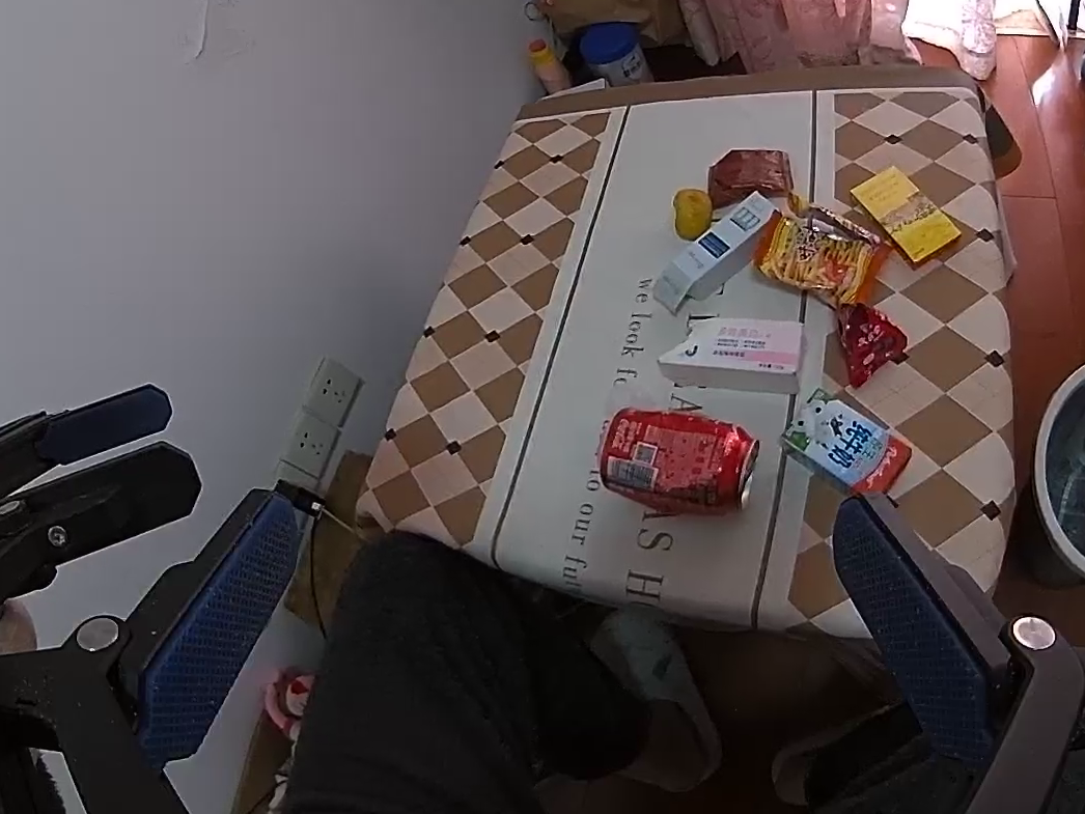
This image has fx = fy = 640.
[request] Should someone behind the camera, looking the same way, grab the milk carton at (846, 452) with their left or right hand to avoid reaching across their body?
[reply] right
[request] Suppose a robot must pull the milk carton at (846, 452), not push it, so it ends up further off-centre in the image. Which side of the milk carton at (846, 452) should the gripper hold, left or right?
[reply] right
